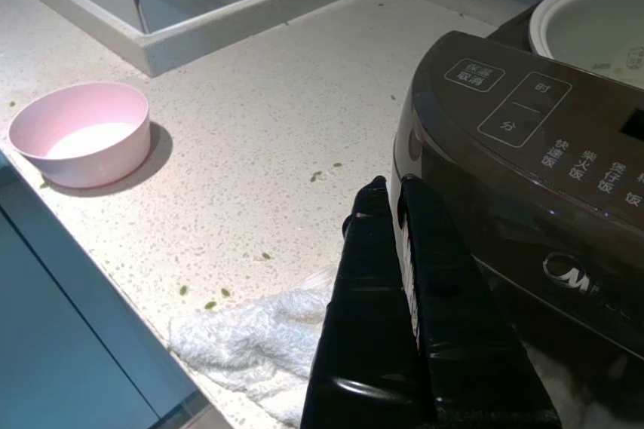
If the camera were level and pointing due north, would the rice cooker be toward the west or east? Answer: east
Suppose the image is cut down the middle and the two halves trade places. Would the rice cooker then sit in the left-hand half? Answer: yes
